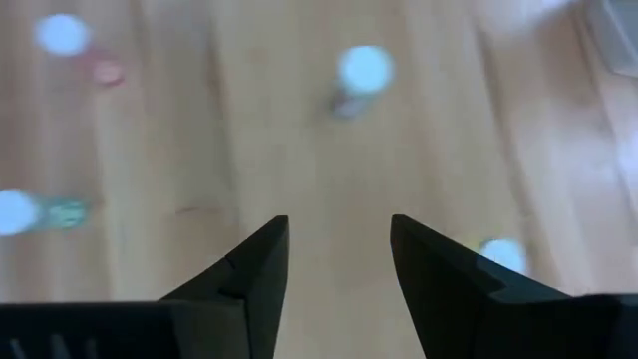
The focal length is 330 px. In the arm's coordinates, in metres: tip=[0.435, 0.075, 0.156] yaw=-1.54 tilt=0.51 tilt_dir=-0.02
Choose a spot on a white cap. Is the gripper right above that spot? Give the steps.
White cap: at (366, 64)
Going straight down, the gripper lands at: (327, 230)
Gap right in the image ≈ 0.017 m
Gap up in the image ≈ 0.088 m
Image right, in the arm's axes = (cos(yaw), sin(yaw)) = (cos(-1.54), sin(-1.54)) = (0.031, -1.000)
Image up, in the arm's axes = (-sin(yaw), cos(yaw)) = (1.000, 0.031)
Move = gap right × image right + gap up × image up = 0.017 × (0.031, -1.000) + 0.088 × (1.000, 0.031) = (0.089, -0.014) m
Target = tip + move = (0.435, 0.075) + (0.089, -0.014) = (0.524, 0.061) m
Length of the move = √(0.089² + (-0.014)²) = 0.090 m
Lined up (within 0.02 m)? 0.090 ≥ 0.02, so no
